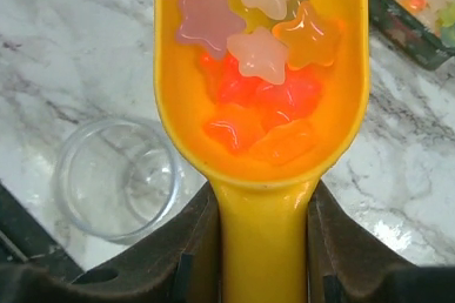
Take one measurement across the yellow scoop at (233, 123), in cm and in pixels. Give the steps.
True span ≈ 5.1 cm
Endpoints: (164, 123), (359, 123)
Apparent span = 359 - 164 = 195 px
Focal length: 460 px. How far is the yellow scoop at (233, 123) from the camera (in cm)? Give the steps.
Depth = focal length * true span / apparent span = 460 * 5.1 / 195 = 12.0 cm
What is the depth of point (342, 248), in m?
0.089
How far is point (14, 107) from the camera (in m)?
0.357
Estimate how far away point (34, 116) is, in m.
0.357
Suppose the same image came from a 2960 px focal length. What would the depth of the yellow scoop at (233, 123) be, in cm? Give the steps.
Depth = focal length * true span / apparent span = 2960 * 5.1 / 195 = 77.4 cm
